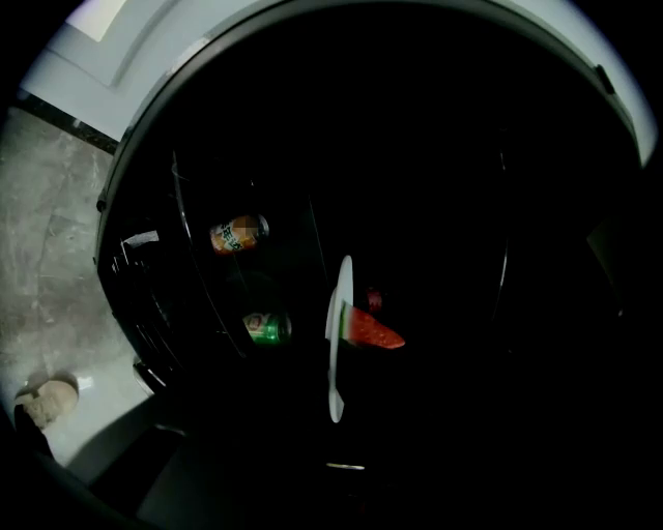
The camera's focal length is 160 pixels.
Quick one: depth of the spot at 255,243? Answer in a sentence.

The depth of the spot at 255,243 is 9.8 inches.

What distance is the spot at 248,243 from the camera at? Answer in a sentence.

The spot at 248,243 lies at roughly 9.6 inches from the camera.

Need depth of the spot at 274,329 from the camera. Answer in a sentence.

The camera sees the spot at 274,329 at a depth of 10.9 inches.

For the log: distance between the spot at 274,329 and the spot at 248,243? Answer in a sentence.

Measured point to point, the spot at 274,329 and the spot at 248,243 are 6.6 inches apart.

